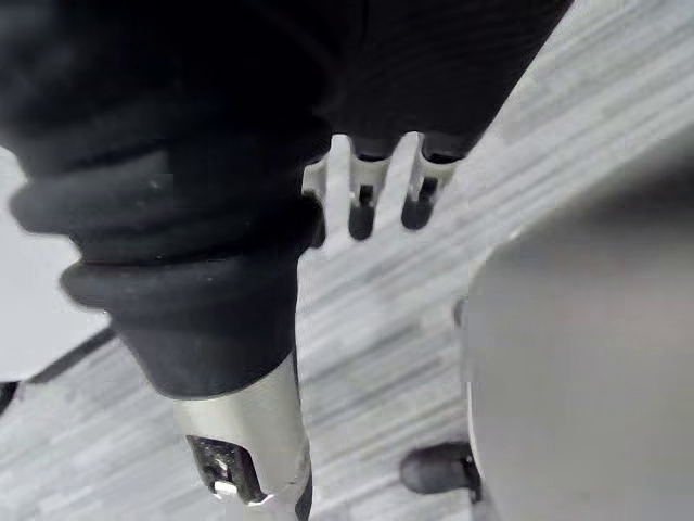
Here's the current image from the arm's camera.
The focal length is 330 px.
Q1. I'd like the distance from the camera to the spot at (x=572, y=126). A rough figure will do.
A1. 55 centimeters

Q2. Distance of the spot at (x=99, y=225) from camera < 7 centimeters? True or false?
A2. true

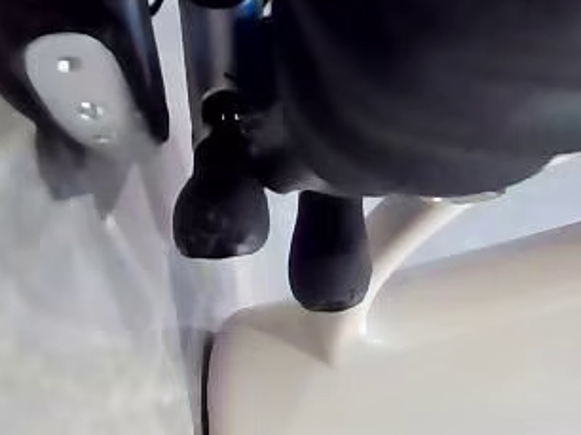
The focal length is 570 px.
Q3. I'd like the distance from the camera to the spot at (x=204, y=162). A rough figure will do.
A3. 11 centimeters

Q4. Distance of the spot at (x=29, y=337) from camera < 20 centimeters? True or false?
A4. true

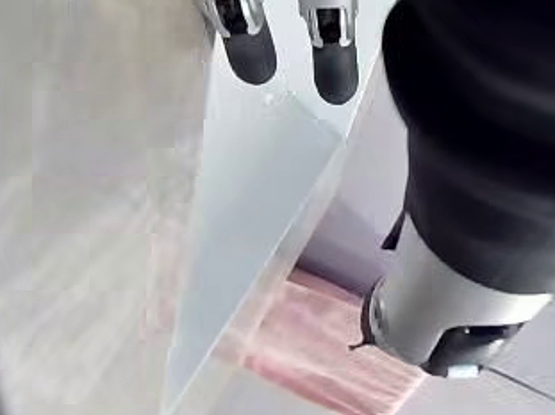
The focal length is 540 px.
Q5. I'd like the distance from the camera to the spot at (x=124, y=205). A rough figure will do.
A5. 15 centimeters

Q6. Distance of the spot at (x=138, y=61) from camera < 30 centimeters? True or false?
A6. true

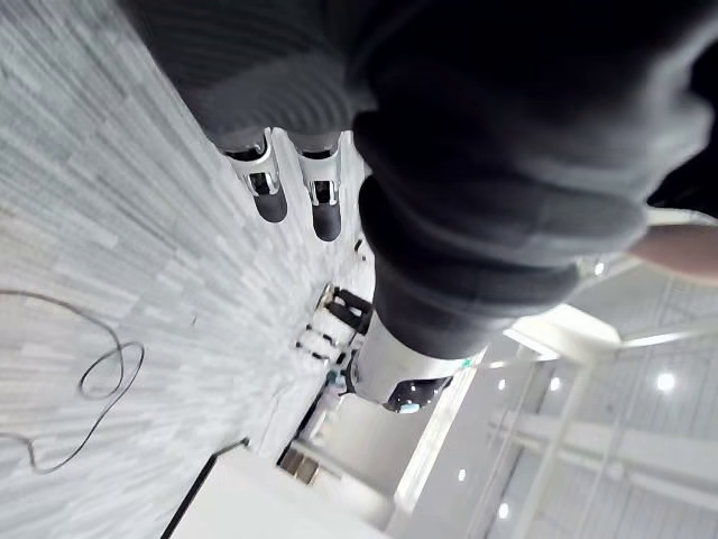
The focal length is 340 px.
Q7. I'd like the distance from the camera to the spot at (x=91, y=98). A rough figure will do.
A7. 70 centimeters

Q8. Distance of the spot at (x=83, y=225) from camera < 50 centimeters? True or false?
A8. false

